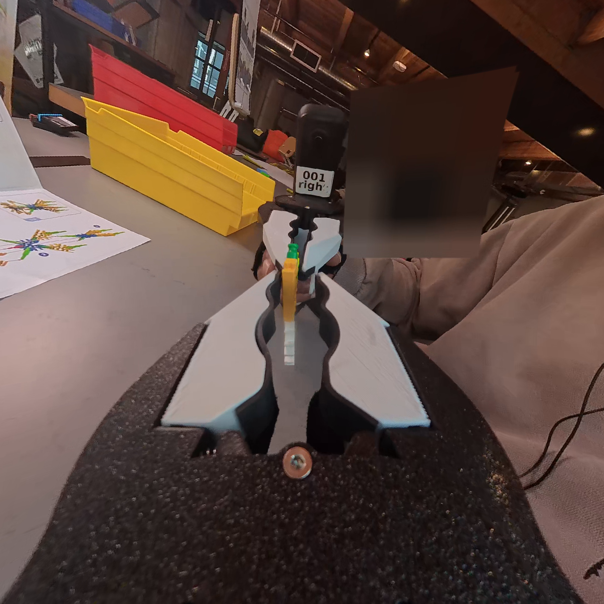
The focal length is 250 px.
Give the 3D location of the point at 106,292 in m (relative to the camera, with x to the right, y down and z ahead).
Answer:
(-0.186, -0.009, 0.241)

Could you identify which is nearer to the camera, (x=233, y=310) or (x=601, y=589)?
(x=233, y=310)

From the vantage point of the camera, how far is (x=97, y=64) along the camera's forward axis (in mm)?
534

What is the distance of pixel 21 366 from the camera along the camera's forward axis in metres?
0.161

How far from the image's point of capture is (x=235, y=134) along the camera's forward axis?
0.774 meters

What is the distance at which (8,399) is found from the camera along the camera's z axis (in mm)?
145

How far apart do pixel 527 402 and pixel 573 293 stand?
0.374 ft

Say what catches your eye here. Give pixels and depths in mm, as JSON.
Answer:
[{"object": "grey table", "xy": [98, 327], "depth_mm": 207}, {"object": "red bin", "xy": [157, 94], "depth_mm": 563}, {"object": "yellow bin", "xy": [170, 163], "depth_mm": 414}]

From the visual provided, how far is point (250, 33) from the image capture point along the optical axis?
933 mm

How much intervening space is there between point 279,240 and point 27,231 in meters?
0.274

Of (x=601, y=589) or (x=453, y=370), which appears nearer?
(x=601, y=589)

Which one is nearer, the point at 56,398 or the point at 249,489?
the point at 249,489

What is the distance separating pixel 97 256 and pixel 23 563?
0.255m

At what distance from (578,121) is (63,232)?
5.200 m

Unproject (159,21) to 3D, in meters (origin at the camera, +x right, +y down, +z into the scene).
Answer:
(-2.163, -4.238, 3.833)

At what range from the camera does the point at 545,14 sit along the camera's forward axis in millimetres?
2657

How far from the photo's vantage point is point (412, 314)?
44.1 cm

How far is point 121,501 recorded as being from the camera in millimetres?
49
